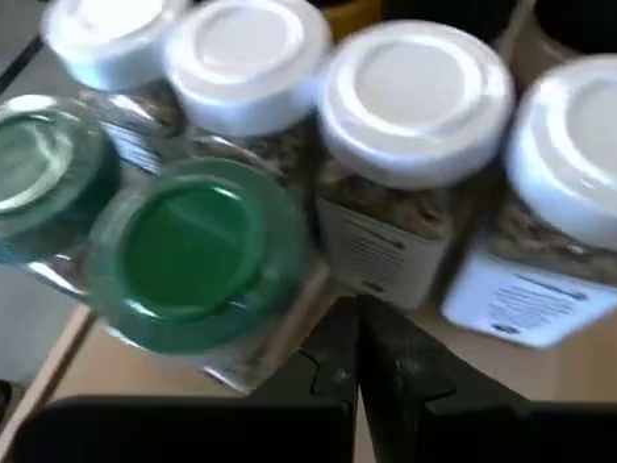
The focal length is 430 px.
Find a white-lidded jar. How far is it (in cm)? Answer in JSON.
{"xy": [416, 97], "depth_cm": 9.7}
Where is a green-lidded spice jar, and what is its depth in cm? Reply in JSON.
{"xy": [26, 176], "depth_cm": 10.0}
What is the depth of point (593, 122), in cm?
8.8
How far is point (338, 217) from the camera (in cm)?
12.7
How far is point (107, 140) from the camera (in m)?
0.109
